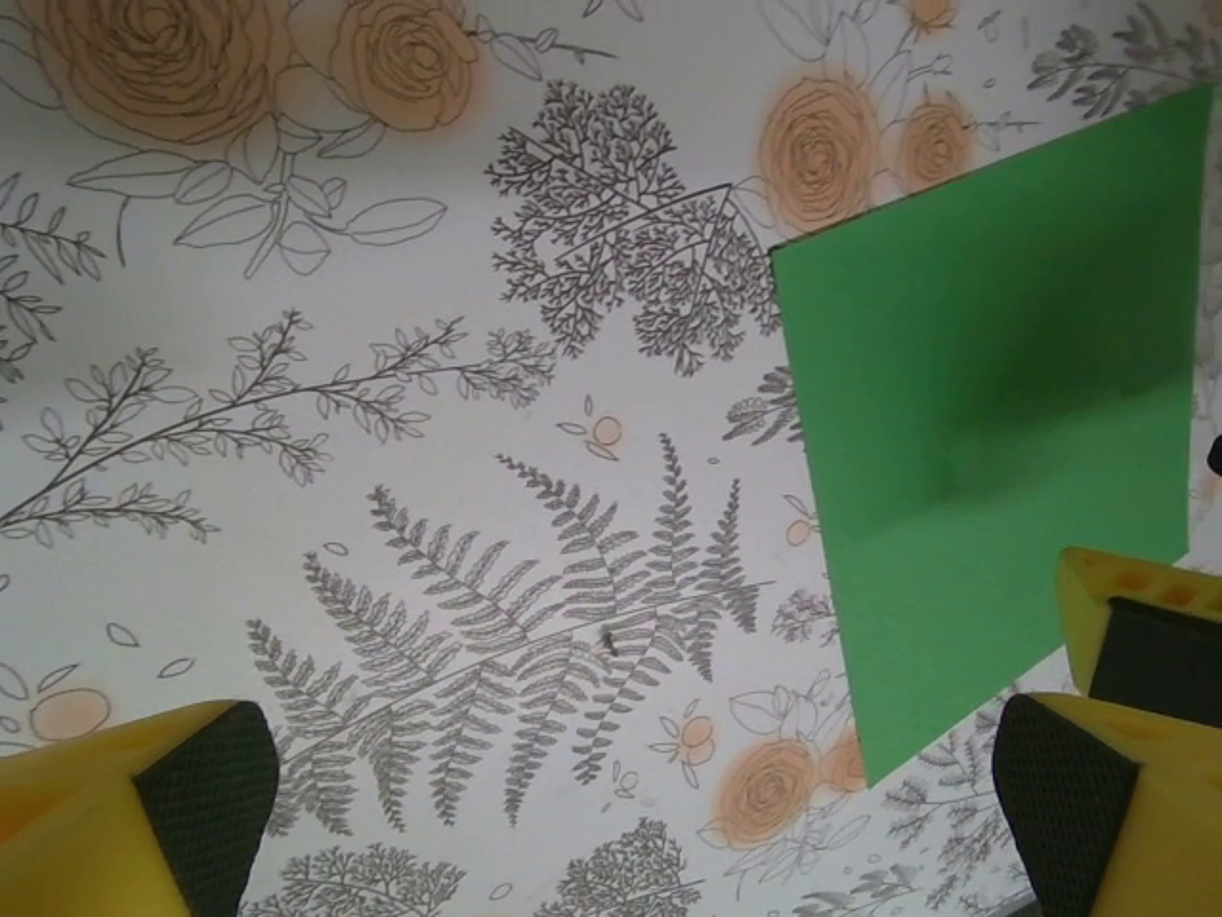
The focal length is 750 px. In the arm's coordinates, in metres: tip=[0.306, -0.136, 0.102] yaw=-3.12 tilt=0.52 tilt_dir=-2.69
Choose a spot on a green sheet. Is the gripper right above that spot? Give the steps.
Green sheet: pixel (990, 329)
Where the gripper would land: (448, 528)
Gap right in the picture ≈ 0.179 m
Gap up in the picture ≈ 0.037 m
Picture right, in the arm's axes = (cos(yaw), sin(yaw)) = (cos(-3.12), sin(-3.12)) = (-1.000, -0.022)
Picture up, in the arm's axes = (-sin(yaw), cos(yaw)) = (0.022, -1.000)
Move = gap right * picture right + gap up * picture up = 0.179 * (-1.000, -0.022) + 0.037 * (0.022, -1.000) = (-0.178, -0.041) m
New position = tip + move = (0.306, -0.136) + (-0.178, -0.041) = (0.128, -0.177) m
Distance to move = sqrt((-0.178)^2 + (-0.041)^2) = 0.183 m
Lined up (within 0.02 m)? 0.183 >= 0.02, so no
